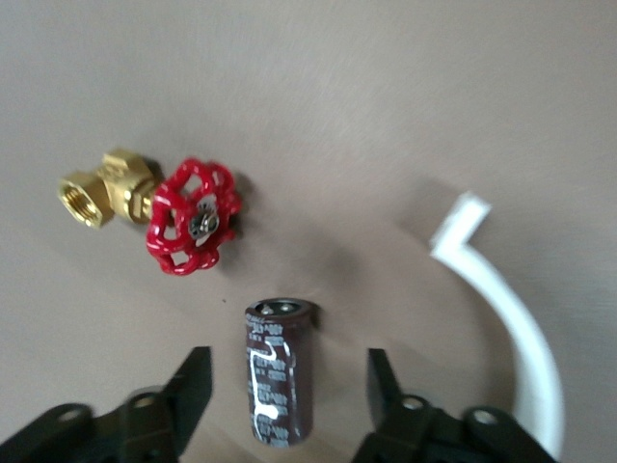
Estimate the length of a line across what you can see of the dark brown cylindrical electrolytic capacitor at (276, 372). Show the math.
True size ≈ 3.1 cm
Opposite edges: (248, 372), (313, 372)
Size in the image = 313 - 248 = 65 px
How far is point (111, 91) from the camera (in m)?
0.190
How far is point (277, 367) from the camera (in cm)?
16.2
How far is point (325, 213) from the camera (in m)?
0.174
